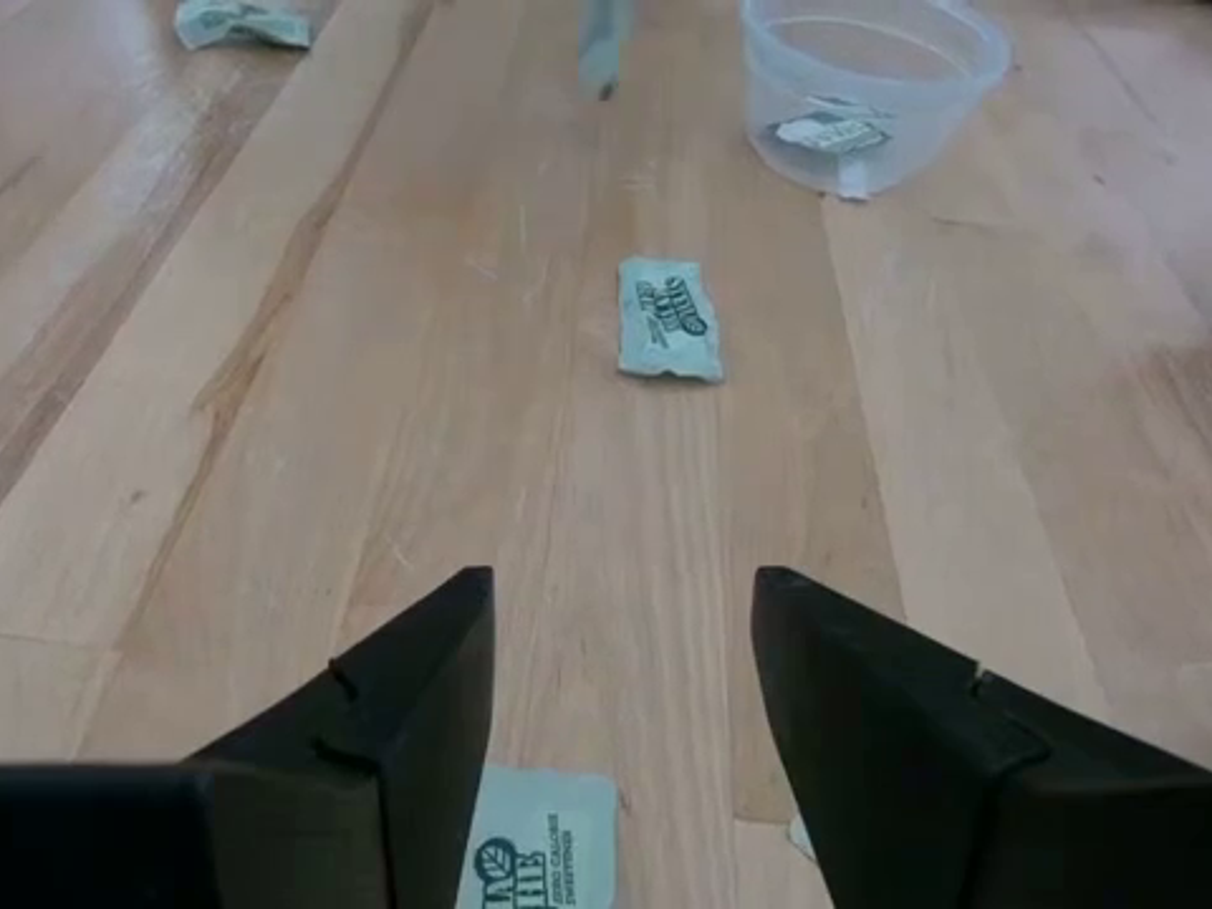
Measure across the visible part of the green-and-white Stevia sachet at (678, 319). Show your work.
True size ≈ 3.2 cm
Edge pixels: (622, 319), (715, 319)
Size in the image = 715 - 622 = 93 px
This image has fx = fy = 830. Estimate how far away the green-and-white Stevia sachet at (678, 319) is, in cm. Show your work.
Distance = focal length · true size / size in the image = 830 · 3.2 / 93 = 28.6 cm
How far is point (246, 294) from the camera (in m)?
0.271
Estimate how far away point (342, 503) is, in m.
0.222
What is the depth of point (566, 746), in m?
0.186
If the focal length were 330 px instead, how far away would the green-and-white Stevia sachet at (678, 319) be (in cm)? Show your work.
Distance = focal length · true size / size in the image = 330 · 3.2 / 93 = 11.4 cm
